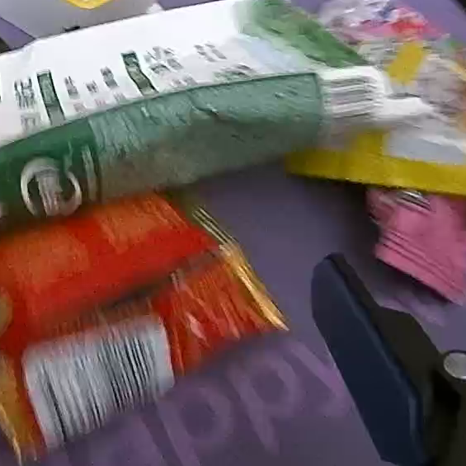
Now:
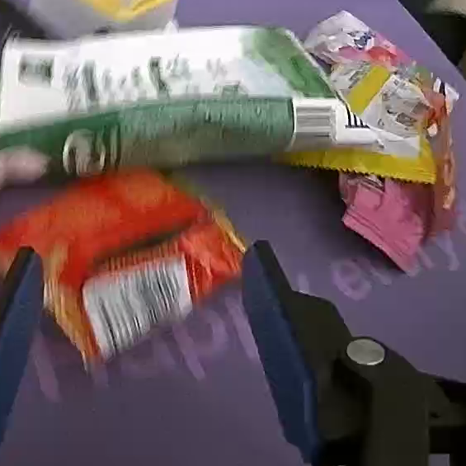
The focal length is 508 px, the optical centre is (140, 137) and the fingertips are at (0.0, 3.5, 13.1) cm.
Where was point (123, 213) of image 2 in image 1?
[94, 254]
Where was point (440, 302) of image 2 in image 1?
out of view
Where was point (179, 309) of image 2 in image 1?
[156, 388]
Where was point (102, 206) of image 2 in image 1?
[68, 247]
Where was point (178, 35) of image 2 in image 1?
[156, 24]
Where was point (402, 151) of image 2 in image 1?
[448, 156]
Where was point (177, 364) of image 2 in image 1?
[167, 462]
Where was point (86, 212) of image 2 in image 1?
[45, 256]
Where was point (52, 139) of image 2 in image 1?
[2, 172]
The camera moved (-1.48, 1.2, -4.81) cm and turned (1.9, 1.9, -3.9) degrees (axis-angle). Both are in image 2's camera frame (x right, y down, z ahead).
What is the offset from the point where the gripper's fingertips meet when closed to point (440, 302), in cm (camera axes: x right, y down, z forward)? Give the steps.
In image 1: out of view, so can't triangulate
Estimated depth ≈ 19.8 cm
Right of the camera ≈ 14.0 cm
Down from the camera ≈ 7.7 cm
Offset = (right, down, depth) − fingertips = (14.0, 7.7, 19.8) − (0.0, 3.5, 13.1) = (14.0, 4.2, 6.7) cm
Between the fingers? no
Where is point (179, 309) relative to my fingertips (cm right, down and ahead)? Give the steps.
In image 1: (156, 388)
Lens distortion: too large to triangulate
Estimated depth ≈ 15.5 cm
Right of the camera ≈ 1.2 cm
Down from the camera ≈ 5.5 cm
Offset = (right, down, depth) − fingertips = (1.2, 5.5, 15.5) − (0.0, 3.5, 13.1) = (1.2, 2.0, 2.4) cm
Between the fingers? no
